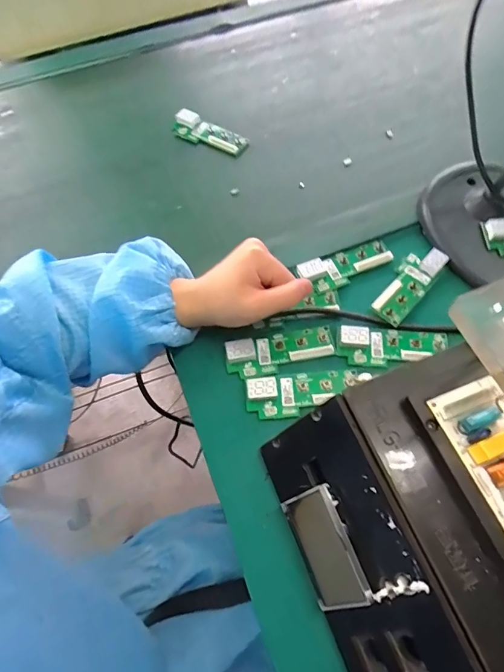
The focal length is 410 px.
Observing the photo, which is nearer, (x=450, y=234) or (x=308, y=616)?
(x=308, y=616)

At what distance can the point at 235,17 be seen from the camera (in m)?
0.662

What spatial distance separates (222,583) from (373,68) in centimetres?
66.1

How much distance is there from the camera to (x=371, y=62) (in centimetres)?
57.4

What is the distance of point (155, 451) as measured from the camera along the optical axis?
42.59 inches

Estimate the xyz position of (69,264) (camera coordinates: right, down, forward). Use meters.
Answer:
(-0.157, -0.061, 0.354)

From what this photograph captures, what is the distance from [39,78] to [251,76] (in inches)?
12.06

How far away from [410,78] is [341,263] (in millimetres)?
333

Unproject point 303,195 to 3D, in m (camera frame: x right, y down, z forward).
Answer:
(0.059, -0.161, 0.470)

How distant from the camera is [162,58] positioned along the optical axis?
58.7 cm

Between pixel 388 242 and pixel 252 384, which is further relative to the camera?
pixel 388 242

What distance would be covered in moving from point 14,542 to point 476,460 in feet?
0.874

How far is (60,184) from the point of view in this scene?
477mm

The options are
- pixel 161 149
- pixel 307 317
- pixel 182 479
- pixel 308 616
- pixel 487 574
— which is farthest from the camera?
pixel 182 479

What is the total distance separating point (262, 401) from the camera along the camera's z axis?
0.356 metres

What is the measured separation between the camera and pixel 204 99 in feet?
1.768

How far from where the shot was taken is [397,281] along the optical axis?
1.325 ft

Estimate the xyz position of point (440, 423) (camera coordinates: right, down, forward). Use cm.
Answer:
(11.8, 5.5, 25.7)

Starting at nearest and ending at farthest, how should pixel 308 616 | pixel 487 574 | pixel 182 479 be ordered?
pixel 487 574 → pixel 308 616 → pixel 182 479

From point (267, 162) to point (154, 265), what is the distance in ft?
0.759

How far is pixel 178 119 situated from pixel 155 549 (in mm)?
508

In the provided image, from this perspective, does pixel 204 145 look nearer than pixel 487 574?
No

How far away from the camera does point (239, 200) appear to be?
0.472m
